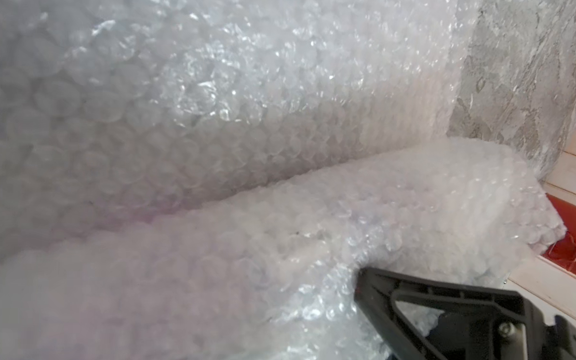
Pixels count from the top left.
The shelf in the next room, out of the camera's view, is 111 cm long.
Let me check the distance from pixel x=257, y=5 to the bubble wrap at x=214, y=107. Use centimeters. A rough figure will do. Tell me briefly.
About 4 centimetres, straight-line.
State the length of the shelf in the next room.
111 cm
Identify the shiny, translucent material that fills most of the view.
It is bubble wrap.
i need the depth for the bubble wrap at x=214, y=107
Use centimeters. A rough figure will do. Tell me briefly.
Around 12 centimetres.
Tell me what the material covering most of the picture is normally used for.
It is normally used to cushion and protect fragile items during packing or shipping.
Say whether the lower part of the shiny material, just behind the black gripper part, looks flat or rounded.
Rounded, like a roll
